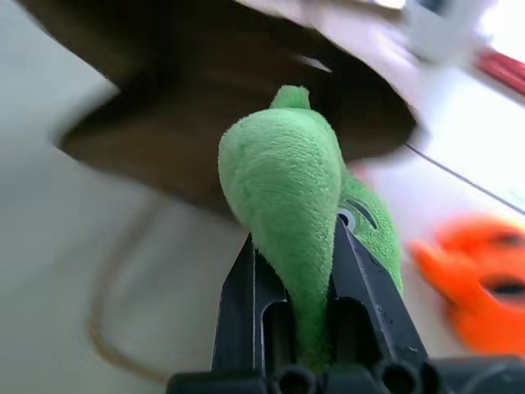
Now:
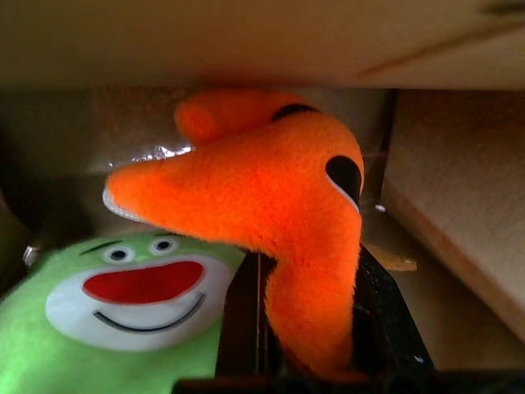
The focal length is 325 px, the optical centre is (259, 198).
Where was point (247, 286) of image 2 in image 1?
on the gripper
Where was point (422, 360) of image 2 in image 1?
on the gripper
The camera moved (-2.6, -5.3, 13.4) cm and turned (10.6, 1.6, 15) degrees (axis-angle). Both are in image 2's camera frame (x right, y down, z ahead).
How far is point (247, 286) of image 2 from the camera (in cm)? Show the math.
Match in image 1: it moves with the camera, so can't triangulate
Estimated depth ≈ 7.5 cm
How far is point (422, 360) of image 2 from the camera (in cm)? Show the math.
Match in image 1: it moves with the camera, so can't triangulate
Estimated depth ≈ 5.7 cm
